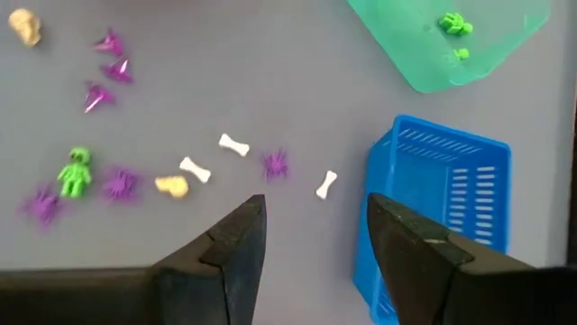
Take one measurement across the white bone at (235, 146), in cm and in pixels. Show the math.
Physical size: about 2.5 cm
Edges: (220, 138), (247, 152)
Size in the image = sqrt((247 - 220)^2 + (152 - 138)^2) = 30 px
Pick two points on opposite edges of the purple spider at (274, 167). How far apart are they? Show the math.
Physical size: about 2.1 cm
Edges: (272, 153), (277, 177)
Size in the image = sqrt((277 - 272)^2 + (177 - 153)^2) = 25 px
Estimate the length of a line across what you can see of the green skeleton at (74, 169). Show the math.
Physical size: about 3.5 cm
Edges: (74, 148), (74, 197)
Size in the image = 197 - 148 = 49 px
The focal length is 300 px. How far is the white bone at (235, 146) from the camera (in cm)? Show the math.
Distance = focal length * physical size / size in the image = 300 * 2.5 / 30 = 25.0 cm
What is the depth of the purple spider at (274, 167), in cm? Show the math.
Distance = focal length * physical size / size in the image = 300 * 2.1 / 25 = 25.2 cm
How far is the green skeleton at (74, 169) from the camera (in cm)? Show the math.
Distance = focal length * physical size / size in the image = 300 * 3.5 / 49 = 21.4 cm
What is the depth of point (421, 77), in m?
0.279
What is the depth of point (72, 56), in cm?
22.7
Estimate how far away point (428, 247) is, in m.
0.067
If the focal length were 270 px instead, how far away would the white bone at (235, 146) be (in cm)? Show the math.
Distance = focal length * physical size / size in the image = 270 * 2.5 / 30 = 22.5 cm
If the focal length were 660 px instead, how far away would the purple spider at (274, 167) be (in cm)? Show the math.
Distance = focal length * physical size / size in the image = 660 * 2.1 / 25 = 55.4 cm
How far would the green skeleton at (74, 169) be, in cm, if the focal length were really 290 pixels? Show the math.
Distance = focal length * physical size / size in the image = 290 * 3.5 / 49 = 20.7 cm
